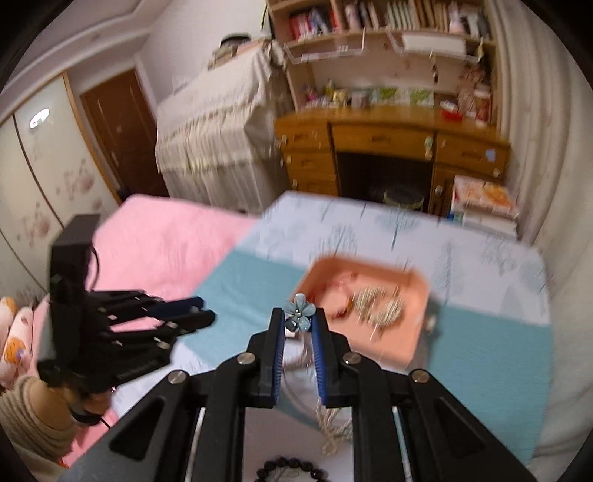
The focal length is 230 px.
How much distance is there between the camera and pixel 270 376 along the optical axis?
0.072m

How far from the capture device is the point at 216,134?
4.111ft

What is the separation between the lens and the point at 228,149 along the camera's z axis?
128.6 centimetres

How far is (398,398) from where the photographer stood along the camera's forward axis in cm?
6.1

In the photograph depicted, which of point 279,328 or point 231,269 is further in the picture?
point 231,269

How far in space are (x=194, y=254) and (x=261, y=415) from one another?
0.615 m

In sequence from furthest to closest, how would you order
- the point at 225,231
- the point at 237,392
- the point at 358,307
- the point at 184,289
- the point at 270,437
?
the point at 225,231, the point at 184,289, the point at 358,307, the point at 270,437, the point at 237,392

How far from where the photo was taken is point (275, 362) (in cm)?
7.9

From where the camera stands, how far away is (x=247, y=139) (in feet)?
3.808

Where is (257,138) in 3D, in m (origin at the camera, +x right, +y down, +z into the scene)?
(-0.237, -0.688, 1.188)

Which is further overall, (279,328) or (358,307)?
(358,307)

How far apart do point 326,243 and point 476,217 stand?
597 mm

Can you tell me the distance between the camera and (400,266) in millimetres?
361

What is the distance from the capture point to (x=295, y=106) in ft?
3.952

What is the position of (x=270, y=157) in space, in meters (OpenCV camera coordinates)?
(-0.169, -0.606, 1.296)

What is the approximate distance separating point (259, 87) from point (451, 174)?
1.125 meters

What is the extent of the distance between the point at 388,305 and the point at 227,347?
25.6 cm

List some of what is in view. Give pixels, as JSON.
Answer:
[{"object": "black bead bracelet", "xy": [292, 471]}, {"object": "box", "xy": [385, 349]}, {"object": "pearl strand", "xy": [332, 429]}]
